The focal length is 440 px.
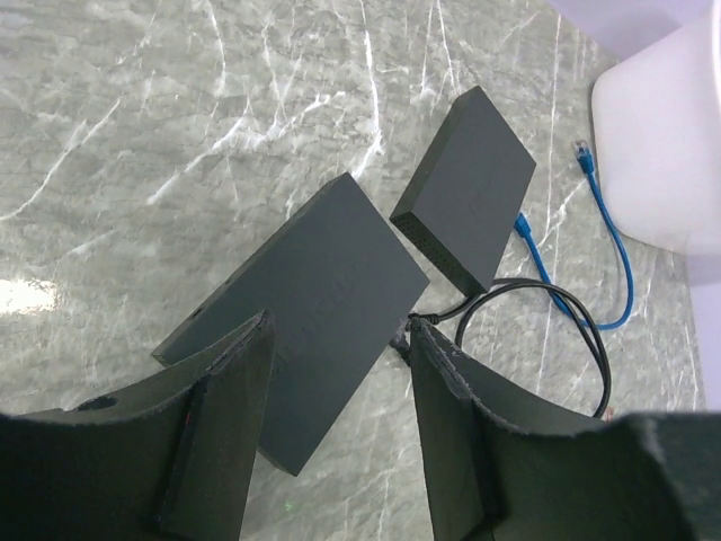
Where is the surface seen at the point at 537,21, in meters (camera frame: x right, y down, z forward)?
(0.214, -0.301, 0.522)

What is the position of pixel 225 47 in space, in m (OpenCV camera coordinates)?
(-0.084, -0.143, 0.277)

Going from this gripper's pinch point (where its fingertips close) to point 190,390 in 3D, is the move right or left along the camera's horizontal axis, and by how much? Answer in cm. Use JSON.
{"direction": "left", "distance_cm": 2.6}

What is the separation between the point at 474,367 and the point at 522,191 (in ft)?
1.126

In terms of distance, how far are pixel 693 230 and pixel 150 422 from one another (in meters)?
0.607

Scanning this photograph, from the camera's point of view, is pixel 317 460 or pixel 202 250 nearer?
pixel 202 250

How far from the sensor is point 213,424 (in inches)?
3.59

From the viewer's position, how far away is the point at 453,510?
8.4 cm

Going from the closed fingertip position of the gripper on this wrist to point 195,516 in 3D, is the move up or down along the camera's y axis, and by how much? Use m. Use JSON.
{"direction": "down", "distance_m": 0.028}

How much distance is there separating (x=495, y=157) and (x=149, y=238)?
11.38 inches

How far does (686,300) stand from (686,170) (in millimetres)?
312

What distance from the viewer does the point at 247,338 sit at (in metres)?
0.118

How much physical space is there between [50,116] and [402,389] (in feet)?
0.877

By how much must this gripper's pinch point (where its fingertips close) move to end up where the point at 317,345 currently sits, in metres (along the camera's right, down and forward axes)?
(-0.018, 0.024, 0.107)

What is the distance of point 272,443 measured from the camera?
0.233 meters

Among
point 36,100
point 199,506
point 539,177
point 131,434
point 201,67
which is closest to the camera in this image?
point 131,434

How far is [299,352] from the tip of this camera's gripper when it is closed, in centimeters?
10.7

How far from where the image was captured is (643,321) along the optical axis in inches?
22.72

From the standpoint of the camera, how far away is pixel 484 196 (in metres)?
0.369

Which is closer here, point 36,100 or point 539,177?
point 36,100

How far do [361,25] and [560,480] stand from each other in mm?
374

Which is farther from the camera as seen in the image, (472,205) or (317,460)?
(472,205)

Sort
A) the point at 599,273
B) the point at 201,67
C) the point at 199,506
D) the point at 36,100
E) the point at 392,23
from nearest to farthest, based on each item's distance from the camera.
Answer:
the point at 199,506
the point at 36,100
the point at 201,67
the point at 392,23
the point at 599,273

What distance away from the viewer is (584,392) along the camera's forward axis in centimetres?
46.5

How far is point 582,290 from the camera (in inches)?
19.45

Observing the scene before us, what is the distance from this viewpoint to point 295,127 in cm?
29.9

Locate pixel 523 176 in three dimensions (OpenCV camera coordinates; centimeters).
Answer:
(15.2, -9.0, 40.8)
